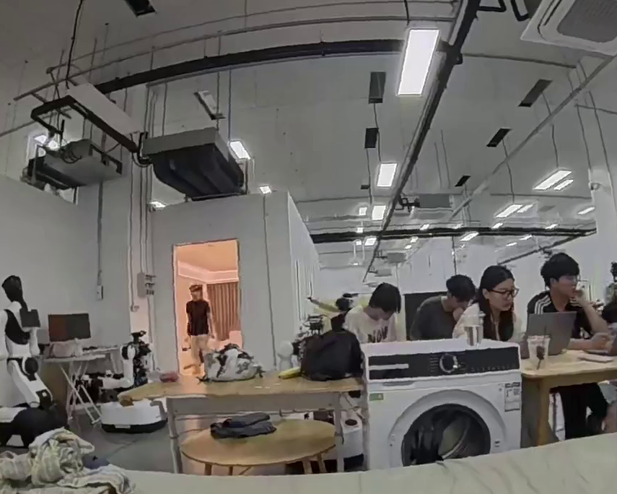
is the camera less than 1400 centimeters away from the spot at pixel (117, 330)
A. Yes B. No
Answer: A
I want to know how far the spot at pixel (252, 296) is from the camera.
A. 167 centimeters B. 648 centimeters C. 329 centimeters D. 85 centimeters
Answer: B
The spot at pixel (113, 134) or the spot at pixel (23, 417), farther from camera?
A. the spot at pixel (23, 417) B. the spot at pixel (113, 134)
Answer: B
